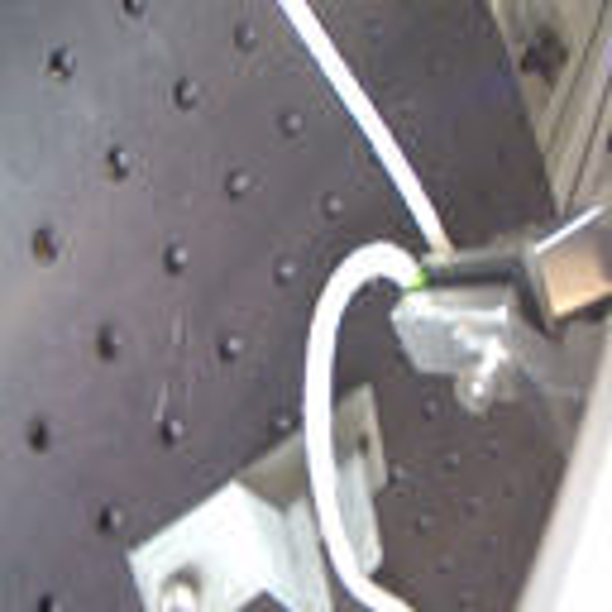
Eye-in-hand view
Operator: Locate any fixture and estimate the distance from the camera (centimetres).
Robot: (x=265, y=533), 12.9cm
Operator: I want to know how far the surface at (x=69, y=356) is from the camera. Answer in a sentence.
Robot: It's 11.2cm away.
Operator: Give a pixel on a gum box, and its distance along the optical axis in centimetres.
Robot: The camera can't see the gum box from here.
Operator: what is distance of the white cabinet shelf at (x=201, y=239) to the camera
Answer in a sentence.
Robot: I can't spot any white cabinet shelf.
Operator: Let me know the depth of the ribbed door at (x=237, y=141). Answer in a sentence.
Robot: I don't see any ribbed door in this image.
